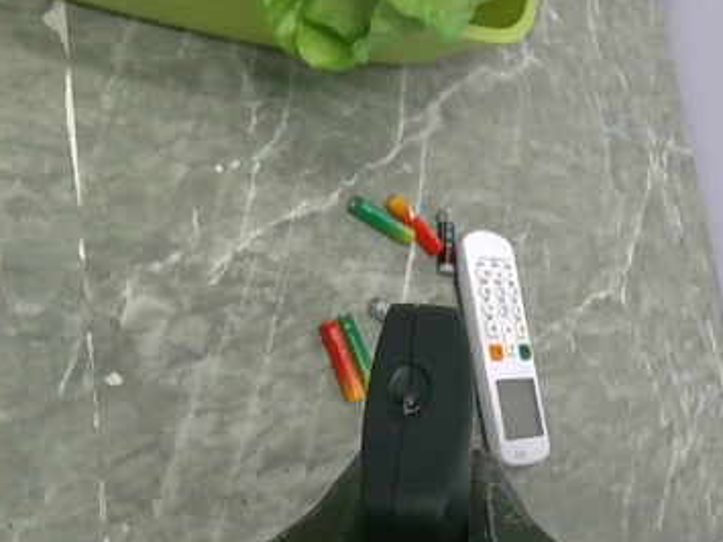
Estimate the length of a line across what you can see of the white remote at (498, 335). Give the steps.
Actual size ≈ 14.6 cm
Edge pixels: (481, 230), (521, 465)
Apparent size = sqrt((521 - 481)^2 + (465 - 230)^2) = 238 px
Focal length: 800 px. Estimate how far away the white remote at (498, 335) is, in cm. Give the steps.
Distance = focal length * actual size / apparent size = 800 * 14.6 / 238 = 49.1 cm
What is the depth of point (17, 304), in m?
0.311
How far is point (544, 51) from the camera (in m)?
0.632
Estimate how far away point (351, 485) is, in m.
0.122
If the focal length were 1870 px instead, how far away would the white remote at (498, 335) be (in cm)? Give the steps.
Distance = focal length * actual size / apparent size = 1870 * 14.6 / 238 = 114.7 cm
